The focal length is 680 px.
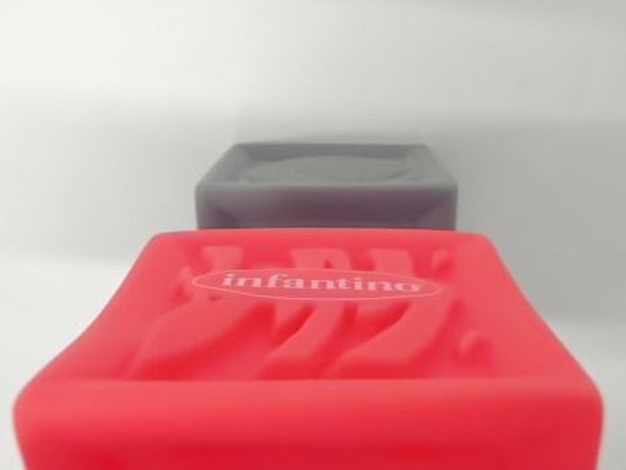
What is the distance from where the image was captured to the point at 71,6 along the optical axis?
18.5cm

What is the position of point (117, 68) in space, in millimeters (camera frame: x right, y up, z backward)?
(-53, 45, -188)

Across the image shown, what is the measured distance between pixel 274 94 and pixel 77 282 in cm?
8.1

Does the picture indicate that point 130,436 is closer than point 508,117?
Yes

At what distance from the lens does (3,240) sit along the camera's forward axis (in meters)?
0.20

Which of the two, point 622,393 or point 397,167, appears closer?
point 397,167

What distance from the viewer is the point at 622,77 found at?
0.18 metres

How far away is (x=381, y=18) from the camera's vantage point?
0.596ft

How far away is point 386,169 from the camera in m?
0.17

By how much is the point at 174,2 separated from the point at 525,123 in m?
0.10

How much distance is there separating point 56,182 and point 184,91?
0.150 feet

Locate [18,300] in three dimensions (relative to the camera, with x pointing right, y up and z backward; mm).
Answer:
(-88, -19, -208)

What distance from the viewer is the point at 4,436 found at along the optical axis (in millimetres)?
221

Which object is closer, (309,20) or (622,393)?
(309,20)

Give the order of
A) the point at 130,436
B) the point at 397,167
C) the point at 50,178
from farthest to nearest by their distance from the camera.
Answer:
1. the point at 50,178
2. the point at 397,167
3. the point at 130,436

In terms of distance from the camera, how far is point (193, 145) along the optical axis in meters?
0.19

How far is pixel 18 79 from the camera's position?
0.19 m

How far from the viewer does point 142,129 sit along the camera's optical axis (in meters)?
0.19

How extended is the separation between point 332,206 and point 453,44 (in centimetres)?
6.9

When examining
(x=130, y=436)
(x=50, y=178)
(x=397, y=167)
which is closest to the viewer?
(x=130, y=436)

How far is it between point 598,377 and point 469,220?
0.210 ft

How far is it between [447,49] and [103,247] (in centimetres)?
11.2

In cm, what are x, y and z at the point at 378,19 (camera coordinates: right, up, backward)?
(1.7, 5.7, -18.2)
